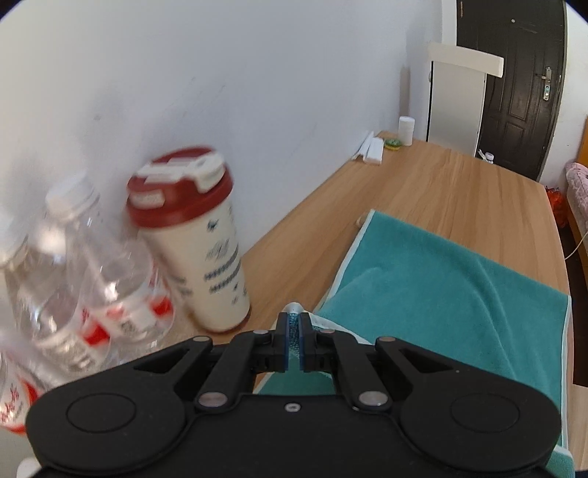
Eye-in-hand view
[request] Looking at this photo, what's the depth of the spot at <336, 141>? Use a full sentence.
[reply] From where the picture was taken, the spot at <336, 141> is about 518 millimetres away.
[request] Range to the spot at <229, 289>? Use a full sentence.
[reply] The distance between the lens and the spot at <229, 289> is 249 millimetres.
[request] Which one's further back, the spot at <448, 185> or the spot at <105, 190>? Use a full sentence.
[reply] Between the spot at <448, 185> and the spot at <105, 190>, the object deeper in the scene is the spot at <448, 185>.
